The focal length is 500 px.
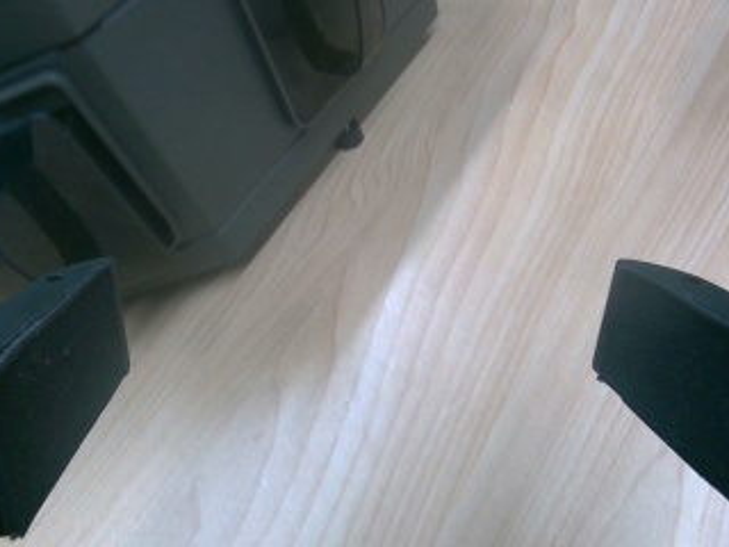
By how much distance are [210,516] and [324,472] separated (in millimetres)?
47

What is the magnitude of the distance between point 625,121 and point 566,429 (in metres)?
0.153

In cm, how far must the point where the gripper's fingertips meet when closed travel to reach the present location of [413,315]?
10.3

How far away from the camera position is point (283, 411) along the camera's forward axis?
19.9 cm

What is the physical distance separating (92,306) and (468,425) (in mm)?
146

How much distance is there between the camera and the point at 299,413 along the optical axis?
0.197m

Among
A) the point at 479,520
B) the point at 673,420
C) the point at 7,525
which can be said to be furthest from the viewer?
the point at 479,520

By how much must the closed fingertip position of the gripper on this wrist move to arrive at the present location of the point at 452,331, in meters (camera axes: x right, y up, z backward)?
(0.036, -0.022, -0.094)

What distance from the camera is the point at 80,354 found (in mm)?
74

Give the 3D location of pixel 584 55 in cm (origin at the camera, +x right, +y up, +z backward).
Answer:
(11.6, 11.5, -27.2)

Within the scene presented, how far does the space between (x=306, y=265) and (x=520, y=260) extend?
95 millimetres

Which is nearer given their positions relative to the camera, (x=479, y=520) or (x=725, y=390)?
(x=725, y=390)

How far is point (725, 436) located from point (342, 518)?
13.2 cm

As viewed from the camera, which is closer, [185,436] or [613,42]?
[185,436]

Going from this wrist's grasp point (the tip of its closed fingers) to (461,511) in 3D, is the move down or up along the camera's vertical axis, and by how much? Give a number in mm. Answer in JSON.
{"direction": "down", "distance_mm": 79}

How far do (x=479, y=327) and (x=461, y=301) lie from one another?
0.52 inches

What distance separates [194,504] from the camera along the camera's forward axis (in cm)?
18.5

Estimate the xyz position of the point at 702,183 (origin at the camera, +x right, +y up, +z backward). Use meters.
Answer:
(0.143, 0.038, -0.223)

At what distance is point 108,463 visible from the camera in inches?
7.80

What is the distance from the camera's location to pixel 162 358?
220mm

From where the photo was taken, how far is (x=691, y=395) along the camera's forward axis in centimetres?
8.3

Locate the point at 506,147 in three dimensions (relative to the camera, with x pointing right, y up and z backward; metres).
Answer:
(0.069, 0.062, -0.249)

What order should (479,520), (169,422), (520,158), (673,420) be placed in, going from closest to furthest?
(673,420) < (479,520) < (169,422) < (520,158)

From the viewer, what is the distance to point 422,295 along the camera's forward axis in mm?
216

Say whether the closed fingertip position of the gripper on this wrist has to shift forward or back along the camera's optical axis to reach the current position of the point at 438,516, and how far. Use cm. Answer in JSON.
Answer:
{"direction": "forward", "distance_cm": 6.0}

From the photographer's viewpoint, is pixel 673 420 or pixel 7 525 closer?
pixel 7 525

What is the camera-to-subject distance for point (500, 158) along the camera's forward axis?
24.6 centimetres
